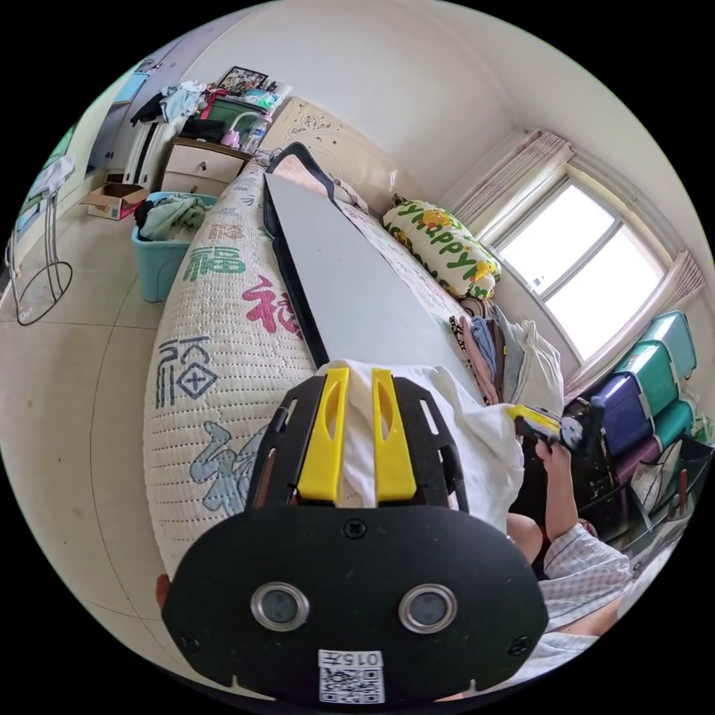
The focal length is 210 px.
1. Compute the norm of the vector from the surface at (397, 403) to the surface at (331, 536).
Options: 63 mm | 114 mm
63 mm
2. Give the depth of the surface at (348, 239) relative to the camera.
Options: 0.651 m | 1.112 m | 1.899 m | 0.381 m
0.651 m
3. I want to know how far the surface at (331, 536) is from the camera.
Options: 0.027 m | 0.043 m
0.043 m
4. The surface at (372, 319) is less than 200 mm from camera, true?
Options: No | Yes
No
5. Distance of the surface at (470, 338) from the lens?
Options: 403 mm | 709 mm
709 mm
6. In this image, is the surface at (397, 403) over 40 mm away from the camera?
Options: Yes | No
Yes
